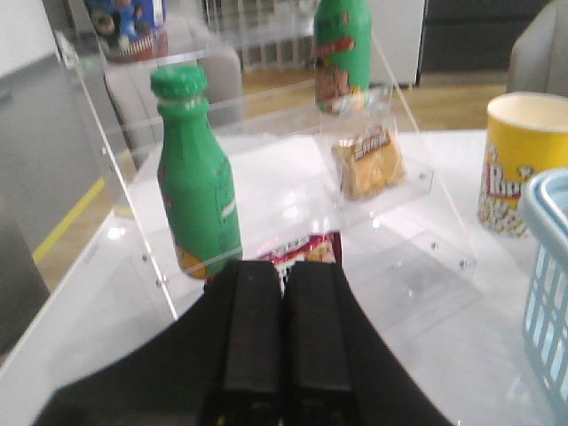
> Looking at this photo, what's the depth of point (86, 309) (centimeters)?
53.5 centimeters
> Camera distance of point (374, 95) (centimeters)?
51.4 centimeters
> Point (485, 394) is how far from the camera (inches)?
16.4 inches
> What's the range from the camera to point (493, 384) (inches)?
16.7 inches
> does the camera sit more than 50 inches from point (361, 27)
no
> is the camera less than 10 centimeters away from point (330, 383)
yes
